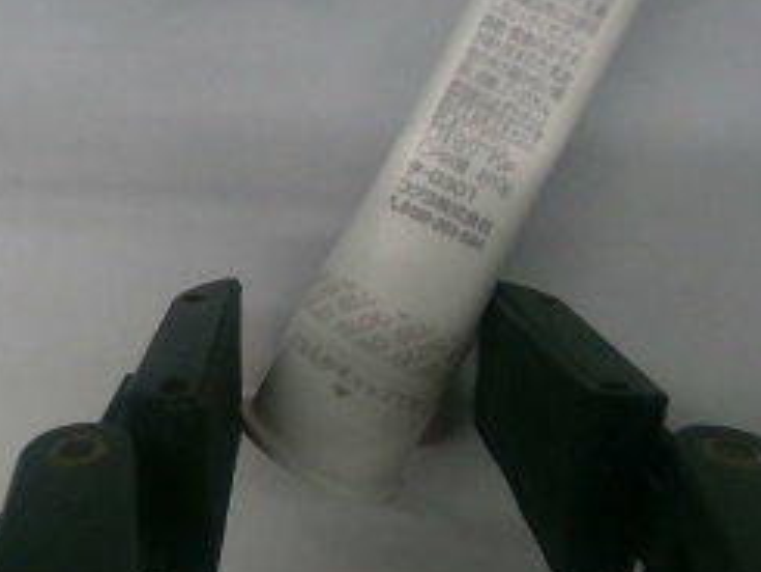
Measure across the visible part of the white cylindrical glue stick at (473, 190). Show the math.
Real size ≈ 1.8 cm
Endpoints: (391, 149), (525, 216)
Apparent size = √((525 - 391)² + (216 - 149)²) = 150 px
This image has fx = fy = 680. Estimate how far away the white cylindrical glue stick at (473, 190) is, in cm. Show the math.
Depth = focal length × real size / apparent size = 680 × 1.8 / 150 = 8.2 cm
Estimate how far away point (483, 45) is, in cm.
8.0
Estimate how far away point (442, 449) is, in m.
0.11
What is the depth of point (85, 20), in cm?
11.4
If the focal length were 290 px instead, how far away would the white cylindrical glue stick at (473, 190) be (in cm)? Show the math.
Depth = focal length × real size / apparent size = 290 × 1.8 / 150 = 3.5 cm
